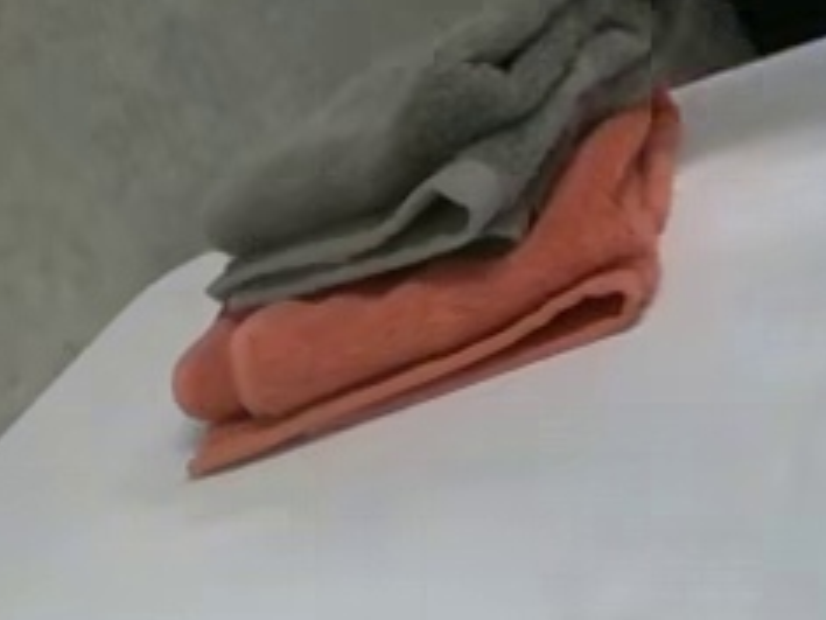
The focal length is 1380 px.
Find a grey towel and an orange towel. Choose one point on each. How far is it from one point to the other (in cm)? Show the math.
Grey towel: at (435, 155), depth ~ 56.8 cm
Orange towel: at (281, 376), depth ~ 57.6 cm
Gap in the image plane ~ 11.2 cm
Depth gap = 57.6 - 56.8 = 0.8 cm
Distance = sqrt(gap in the image plane**2 + depth gap**2) = sqrt(11.2**2 + 0.8**2) = 11.2 cm
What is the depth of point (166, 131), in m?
1.034
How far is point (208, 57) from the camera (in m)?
1.091
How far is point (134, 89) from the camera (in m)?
1.021
